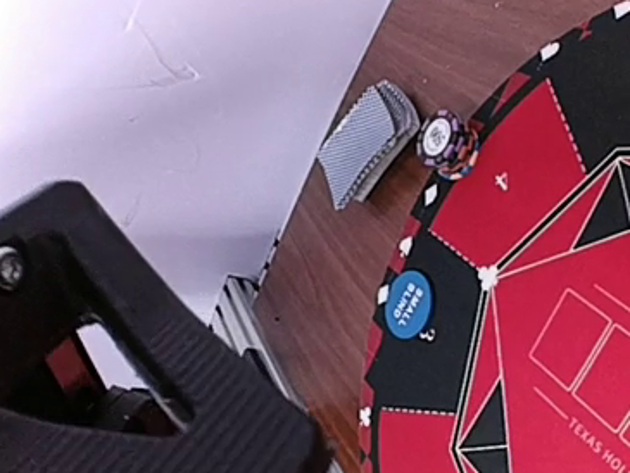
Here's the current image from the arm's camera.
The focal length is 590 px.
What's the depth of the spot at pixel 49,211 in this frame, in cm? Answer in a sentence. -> Relative to the camera, the spot at pixel 49,211 sits at a depth of 10.3 centimetres.
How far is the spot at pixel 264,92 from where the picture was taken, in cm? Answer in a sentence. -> Along the camera's viewing axis, the spot at pixel 264,92 is 60.0 centimetres out.
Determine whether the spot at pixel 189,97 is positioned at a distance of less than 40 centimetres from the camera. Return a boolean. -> false
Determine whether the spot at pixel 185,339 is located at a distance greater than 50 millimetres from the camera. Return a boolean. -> true
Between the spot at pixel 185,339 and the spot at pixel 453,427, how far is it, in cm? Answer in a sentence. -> The Euclidean distance from the spot at pixel 453,427 to the spot at pixel 185,339 measures 30.5 centimetres.
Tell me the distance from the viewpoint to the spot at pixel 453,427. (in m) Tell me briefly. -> The depth of the spot at pixel 453,427 is 0.350 metres.
